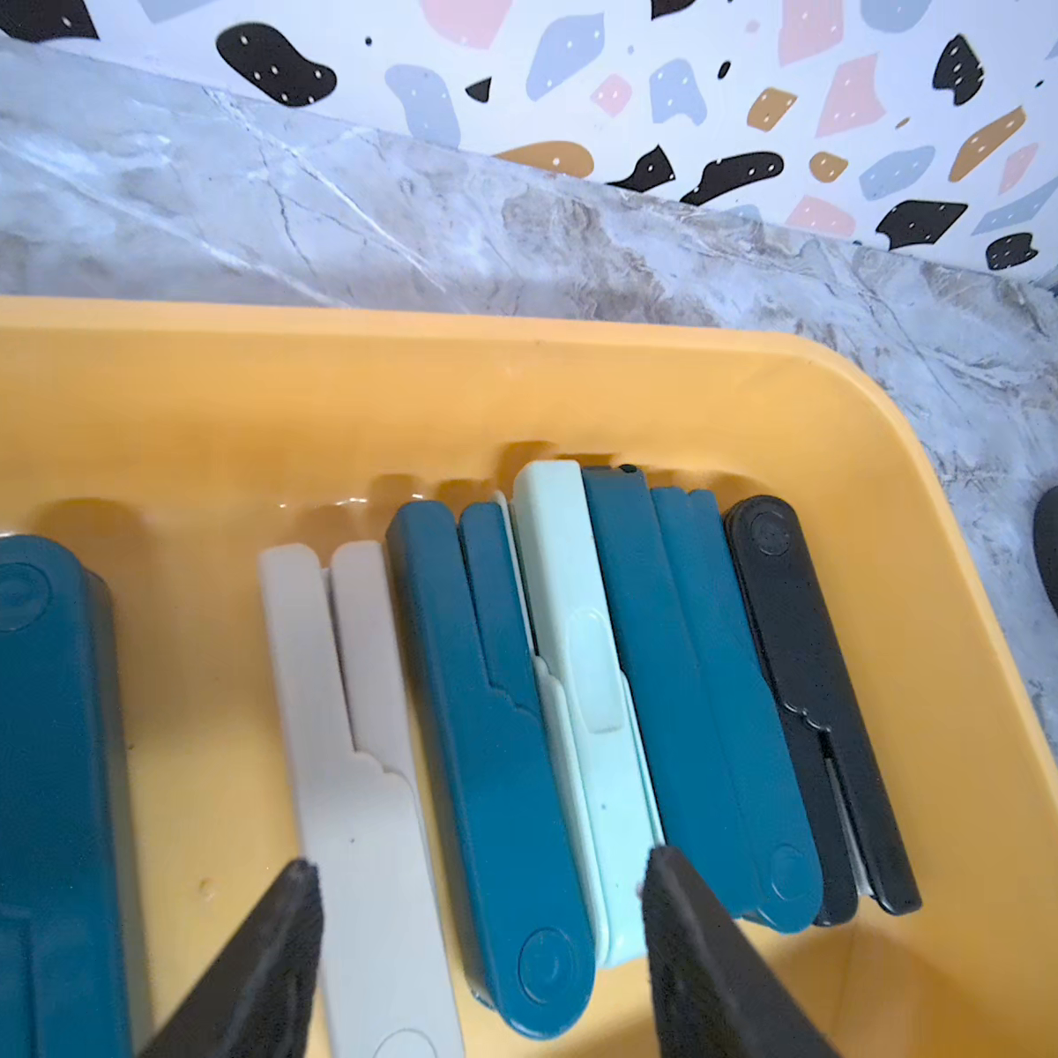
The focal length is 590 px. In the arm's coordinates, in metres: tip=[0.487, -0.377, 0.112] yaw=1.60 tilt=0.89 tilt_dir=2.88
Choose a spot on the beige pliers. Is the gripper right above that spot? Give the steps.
Beige pliers: at (359, 778)
Spot straight below the gripper: (395, 856)
Gap right in the image ≈ -0.010 m
Gap up in the image ≈ 0.016 m
Image right, in the arm's axes = (cos(yaw), sin(yaw)) = (cos(1.60), sin(1.60)) = (-0.029, 1.000)
Image up, in the arm's axes = (-sin(yaw), cos(yaw)) = (-1.000, -0.029)
Move = gap right × image right + gap up × image up = -0.010 × (-0.029, 1.000) + 0.016 × (-1.000, -0.029) = (-0.016, -0.010) m
New position = tip + move = (0.487, -0.377) + (-0.016, -0.010) = (0.471, -0.387) m
Length of the move = √((-0.016)² + (-0.010)²) = 0.019 m
Lined up (within 0.02 m)? 0.019 < 0.02, so yes
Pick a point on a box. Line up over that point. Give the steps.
Box: at (184, 316)
Spot straight below the gripper: (395, 856)
Gap right in the image ≈ -0.059 m
Gap up in the image ≈ 0.103 m
Image right, in the arm's axes = (cos(yaw), sin(yaw)) = (cos(1.60), sin(1.60)) = (-0.029, 1.000)
Image up, in the arm's axes = (-sin(yaw), cos(yaw)) = (-1.000, -0.029)
Move = gap right × image right + gap up × image up = -0.059 × (-0.029, 1.000) + 0.103 × (-1.000, -0.029) = (-0.101, -0.062) m
New position = tip + move = (0.487, -0.377) + (-0.101, -0.062) = (0.386, -0.439) m
Length of the move = √((-0.101)² + (-0.062)²) = 0.119 m
Already lined up (within 0.02 m)? 0.119 ≥ 0.02, so no
